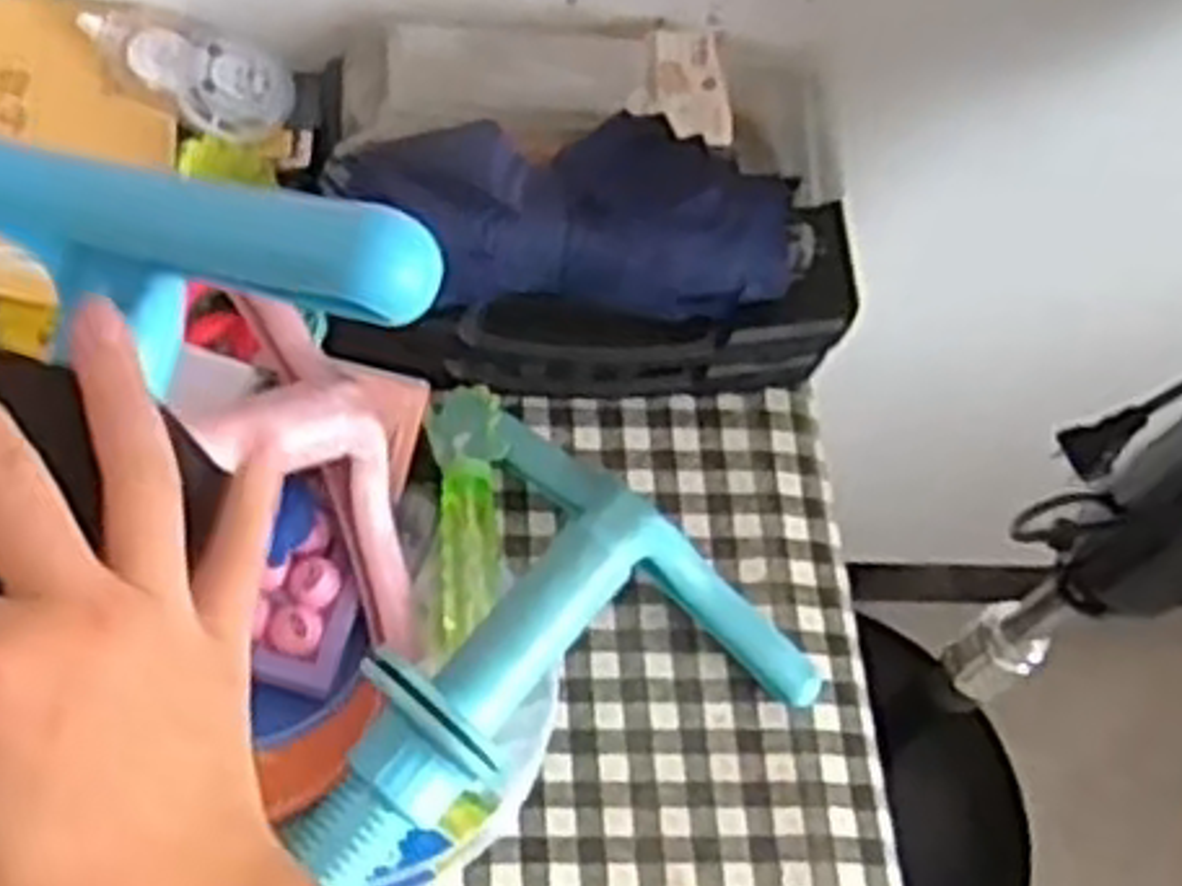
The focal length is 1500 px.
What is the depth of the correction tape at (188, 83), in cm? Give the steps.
Opposite edges: (77, 24), (297, 98)
True size ≈ 11.5 cm
Apparent size = √((297 − 77)² + (98 − 24)²) = 232 px
Distance from the camera = focal length × true size / apparent size = 1500 × 11.5 / 232 = 74.4 cm
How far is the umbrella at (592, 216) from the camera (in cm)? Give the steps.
Opposite edges: (327, 192), (798, 217)
True size ≈ 21.8 cm
Apparent size = √((798 − 327)² + (217 − 192)²) = 472 px
Distance from the camera = focal length × true size / apparent size = 1500 × 21.8 / 472 = 69.3 cm
